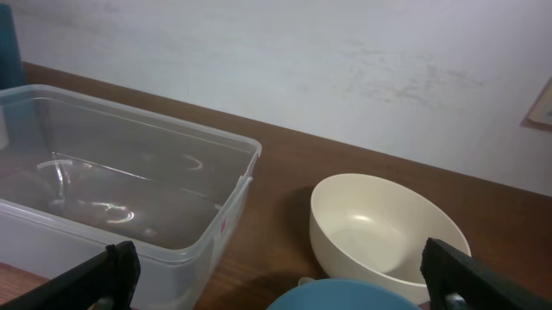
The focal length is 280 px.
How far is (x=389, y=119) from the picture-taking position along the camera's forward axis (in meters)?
0.577

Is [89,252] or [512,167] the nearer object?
[89,252]

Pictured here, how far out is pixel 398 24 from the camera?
499 millimetres

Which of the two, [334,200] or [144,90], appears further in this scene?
[144,90]

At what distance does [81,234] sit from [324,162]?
0.417 metres

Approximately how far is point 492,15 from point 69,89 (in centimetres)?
84.7

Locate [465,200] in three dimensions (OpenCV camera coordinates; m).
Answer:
(0.347, 0.084, 0.502)

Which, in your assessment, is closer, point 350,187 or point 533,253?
point 350,187

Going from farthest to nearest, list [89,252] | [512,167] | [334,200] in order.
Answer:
[512,167]
[334,200]
[89,252]

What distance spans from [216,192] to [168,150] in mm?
82

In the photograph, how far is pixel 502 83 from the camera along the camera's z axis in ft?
1.647

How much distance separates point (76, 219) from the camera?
311 millimetres

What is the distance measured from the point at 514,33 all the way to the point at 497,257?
0.370 meters

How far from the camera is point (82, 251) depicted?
7.84 inches

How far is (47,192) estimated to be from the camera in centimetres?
33.8

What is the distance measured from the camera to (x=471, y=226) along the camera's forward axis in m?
0.434

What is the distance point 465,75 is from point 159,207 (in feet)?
1.841

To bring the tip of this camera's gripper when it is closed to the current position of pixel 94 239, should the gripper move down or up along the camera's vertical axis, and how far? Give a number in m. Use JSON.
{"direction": "down", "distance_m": 0.022}

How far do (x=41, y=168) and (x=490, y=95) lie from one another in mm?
740

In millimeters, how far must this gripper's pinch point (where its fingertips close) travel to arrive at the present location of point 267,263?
229

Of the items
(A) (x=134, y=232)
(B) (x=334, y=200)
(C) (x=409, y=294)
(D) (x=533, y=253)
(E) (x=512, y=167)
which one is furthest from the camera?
(E) (x=512, y=167)

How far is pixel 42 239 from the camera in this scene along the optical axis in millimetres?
207

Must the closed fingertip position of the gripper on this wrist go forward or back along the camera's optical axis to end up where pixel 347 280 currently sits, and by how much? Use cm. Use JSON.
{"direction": "forward", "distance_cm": 12.4}

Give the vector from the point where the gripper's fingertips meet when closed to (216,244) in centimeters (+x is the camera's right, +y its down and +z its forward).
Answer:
(-4.8, 4.3, 14.6)

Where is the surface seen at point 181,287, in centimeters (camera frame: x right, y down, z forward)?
(-6.9, 10.0, 20.9)

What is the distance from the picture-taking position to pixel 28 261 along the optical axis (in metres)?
0.241

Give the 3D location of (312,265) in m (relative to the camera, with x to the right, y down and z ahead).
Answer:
(0.044, 0.126, 0.315)
